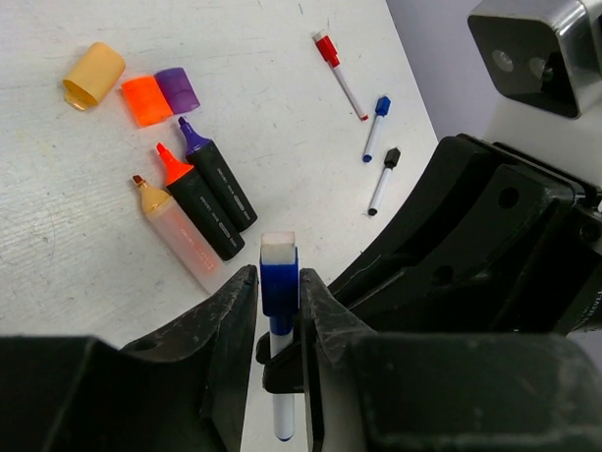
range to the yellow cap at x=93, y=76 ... 24.3 centimetres
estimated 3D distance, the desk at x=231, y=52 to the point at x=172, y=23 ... 5.7 centimetres
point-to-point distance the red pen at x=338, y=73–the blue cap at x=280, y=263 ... 37.8 centimetres
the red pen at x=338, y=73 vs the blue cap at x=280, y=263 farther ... the red pen
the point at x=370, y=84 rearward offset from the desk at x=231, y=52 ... 15.0 centimetres
